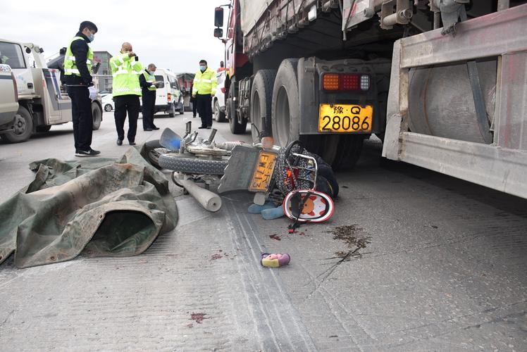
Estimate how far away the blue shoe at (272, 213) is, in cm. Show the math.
Edges: (261, 215), (283, 211)
True size across the view ≈ 18.2 cm
Size in the image = √((283 - 261)² + (215 - 211)²) = 22 px
Focal length ≈ 450 px
Distance = focal length × true size / size in the image = 450 × 18.2 / 22 = 372.3 cm
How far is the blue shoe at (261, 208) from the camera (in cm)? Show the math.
Edges: (247, 210), (275, 206)
True size across the view ≈ 23.7 cm
Size in the image = √((275 - 247)² + (210 - 206)²) = 28 px
Distance = focal length × true size / size in the image = 450 × 23.7 / 28 = 380.9 cm
